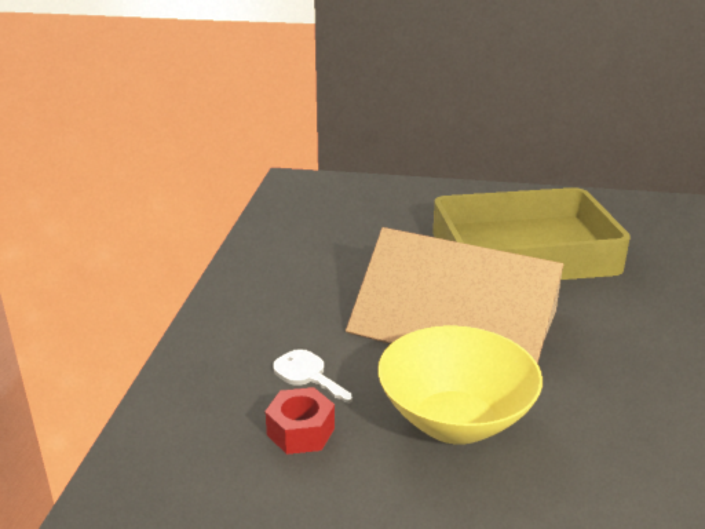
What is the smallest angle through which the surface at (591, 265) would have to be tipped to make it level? 90 deg
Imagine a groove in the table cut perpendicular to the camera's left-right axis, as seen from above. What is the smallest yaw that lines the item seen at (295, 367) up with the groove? 45 deg
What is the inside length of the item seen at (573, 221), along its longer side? 4.6 in
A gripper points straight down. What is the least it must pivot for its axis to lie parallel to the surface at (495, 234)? 90 deg
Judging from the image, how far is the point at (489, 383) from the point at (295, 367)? 4.5 in
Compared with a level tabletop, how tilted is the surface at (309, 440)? 90 deg
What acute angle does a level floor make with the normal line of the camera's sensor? 30 deg
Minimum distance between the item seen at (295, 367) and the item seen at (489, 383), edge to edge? 1.1 in
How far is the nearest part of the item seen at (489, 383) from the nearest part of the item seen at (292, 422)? 1.1 in
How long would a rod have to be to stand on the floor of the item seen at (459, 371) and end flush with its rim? 1.2 in
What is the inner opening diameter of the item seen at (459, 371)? 3.3 in
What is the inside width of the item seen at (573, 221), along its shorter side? 3.3 in
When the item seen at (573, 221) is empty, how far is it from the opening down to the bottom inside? 0.9 in
